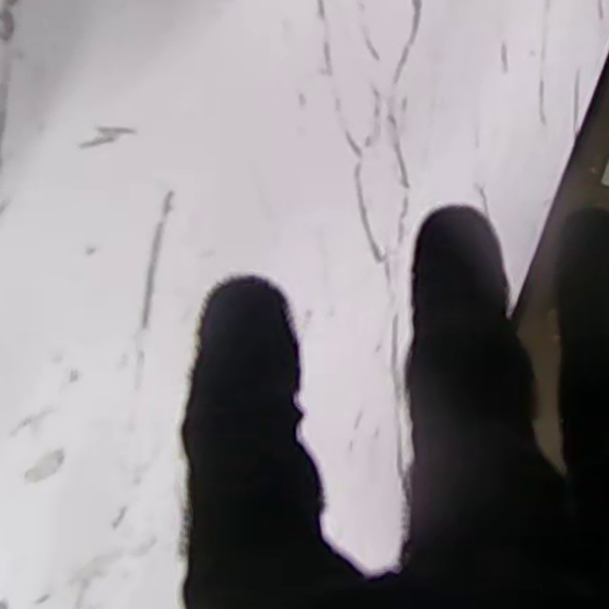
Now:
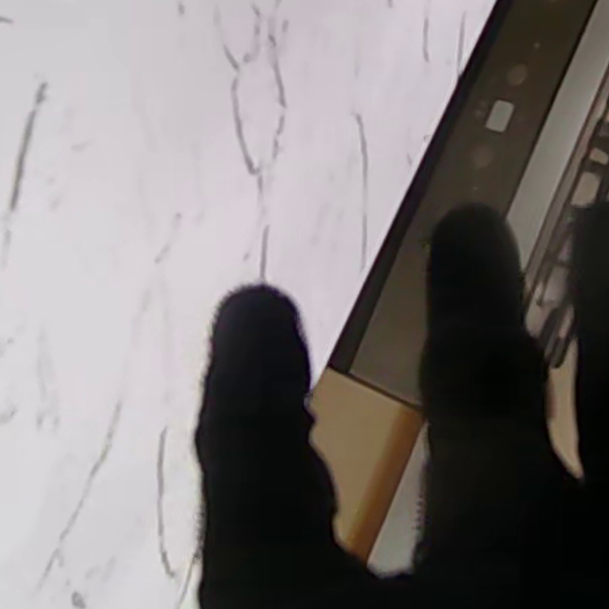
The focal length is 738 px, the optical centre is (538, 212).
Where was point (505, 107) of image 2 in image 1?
out of view
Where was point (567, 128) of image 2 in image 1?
out of view
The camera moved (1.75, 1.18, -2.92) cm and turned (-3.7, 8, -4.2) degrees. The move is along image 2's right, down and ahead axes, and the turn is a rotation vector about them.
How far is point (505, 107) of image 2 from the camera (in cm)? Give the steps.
Match in image 1: out of view, so can't triangulate
Depth ≈ 64.5 cm
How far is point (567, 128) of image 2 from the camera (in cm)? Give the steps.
Match in image 1: out of view, so can't triangulate
Depth ≈ 63.6 cm
